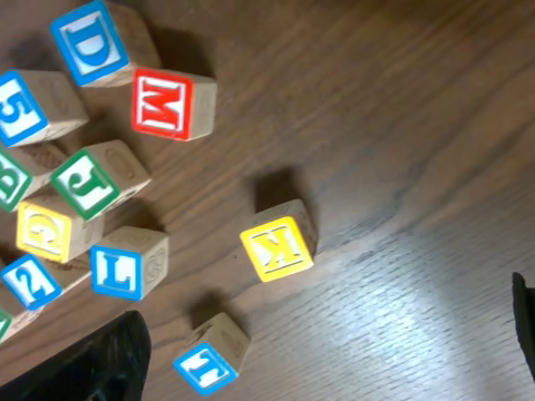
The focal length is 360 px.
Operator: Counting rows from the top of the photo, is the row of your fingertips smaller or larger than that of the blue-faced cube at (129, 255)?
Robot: larger
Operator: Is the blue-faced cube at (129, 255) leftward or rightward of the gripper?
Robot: left
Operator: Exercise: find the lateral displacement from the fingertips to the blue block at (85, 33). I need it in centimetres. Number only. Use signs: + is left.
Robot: 10.9
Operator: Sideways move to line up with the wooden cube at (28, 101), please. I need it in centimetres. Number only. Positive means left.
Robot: 14.5
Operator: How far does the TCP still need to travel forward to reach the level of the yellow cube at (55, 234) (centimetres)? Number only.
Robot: 9.9
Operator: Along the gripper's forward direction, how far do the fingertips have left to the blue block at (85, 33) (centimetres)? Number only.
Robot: 10.9
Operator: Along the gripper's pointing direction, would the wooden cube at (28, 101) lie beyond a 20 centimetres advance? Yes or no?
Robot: no
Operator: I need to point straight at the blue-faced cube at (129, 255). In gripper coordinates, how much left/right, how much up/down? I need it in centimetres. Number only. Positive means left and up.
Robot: 10.5, -3.9
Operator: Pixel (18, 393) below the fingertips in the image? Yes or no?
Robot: yes
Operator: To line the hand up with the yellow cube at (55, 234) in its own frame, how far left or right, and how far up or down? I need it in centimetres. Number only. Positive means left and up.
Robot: 14.7, -2.9
